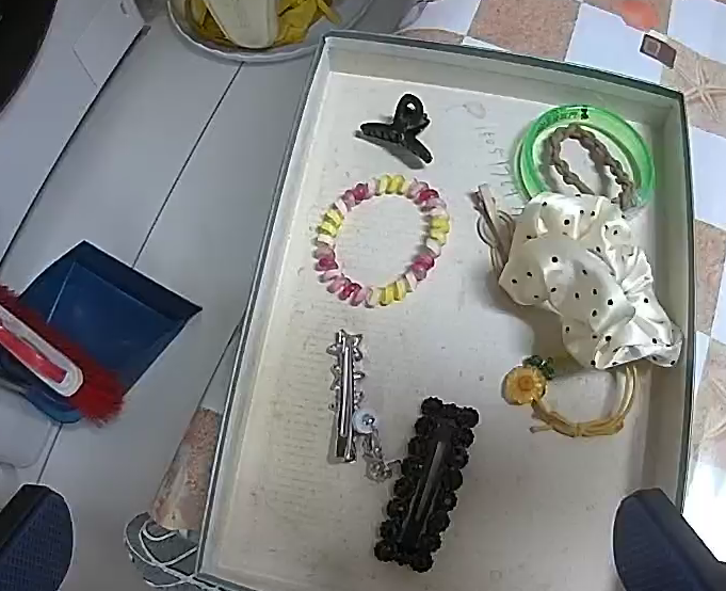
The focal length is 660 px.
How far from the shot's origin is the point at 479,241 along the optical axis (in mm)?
341

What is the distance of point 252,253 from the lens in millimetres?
979

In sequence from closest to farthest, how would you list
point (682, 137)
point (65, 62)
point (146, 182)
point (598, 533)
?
point (598, 533) < point (682, 137) < point (65, 62) < point (146, 182)

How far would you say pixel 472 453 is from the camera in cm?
30.7

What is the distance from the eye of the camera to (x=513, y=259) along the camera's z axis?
31.1 centimetres

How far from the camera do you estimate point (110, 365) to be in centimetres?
91.2

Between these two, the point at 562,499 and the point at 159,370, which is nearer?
the point at 562,499

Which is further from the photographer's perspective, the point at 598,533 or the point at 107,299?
the point at 107,299

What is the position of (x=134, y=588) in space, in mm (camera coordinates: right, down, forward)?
(-317, 409, 817)

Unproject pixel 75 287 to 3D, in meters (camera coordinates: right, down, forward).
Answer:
(-0.445, -0.013, 0.951)

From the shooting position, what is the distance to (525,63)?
0.349m

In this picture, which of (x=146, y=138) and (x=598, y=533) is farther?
(x=146, y=138)

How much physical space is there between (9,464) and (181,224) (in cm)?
45.2

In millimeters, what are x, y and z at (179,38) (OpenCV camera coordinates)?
(-336, -475, 1119)

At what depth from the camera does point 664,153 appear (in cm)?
35.3

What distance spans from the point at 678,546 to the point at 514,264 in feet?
0.753

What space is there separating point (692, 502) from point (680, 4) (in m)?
0.340

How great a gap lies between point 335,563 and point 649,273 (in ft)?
0.692

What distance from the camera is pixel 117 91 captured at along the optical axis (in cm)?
107.9

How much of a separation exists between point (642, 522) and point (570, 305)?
19.6cm

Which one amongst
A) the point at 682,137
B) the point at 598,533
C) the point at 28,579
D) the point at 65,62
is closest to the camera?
the point at 28,579

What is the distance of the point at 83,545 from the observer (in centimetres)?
83.6

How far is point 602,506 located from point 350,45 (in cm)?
28.3
